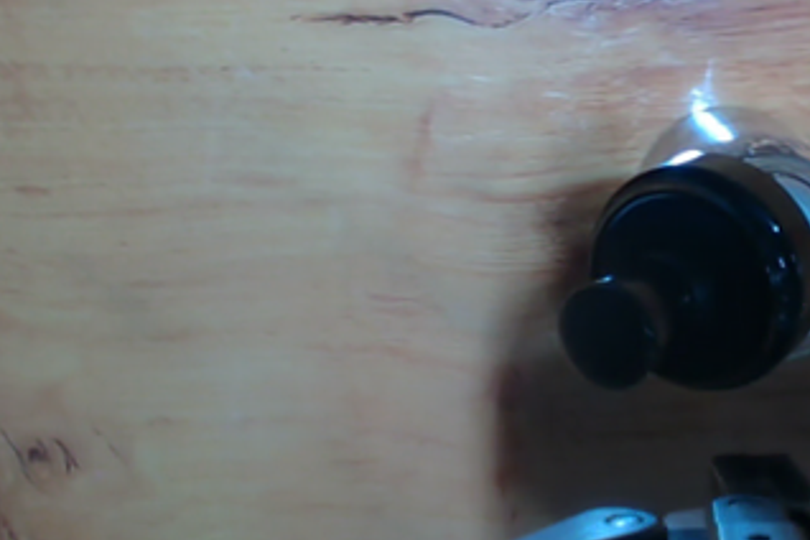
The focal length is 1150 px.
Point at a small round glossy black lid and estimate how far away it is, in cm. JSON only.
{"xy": [694, 304], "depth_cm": 29.3}
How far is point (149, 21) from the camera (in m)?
0.41
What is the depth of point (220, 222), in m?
0.43
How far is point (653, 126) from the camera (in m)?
0.42
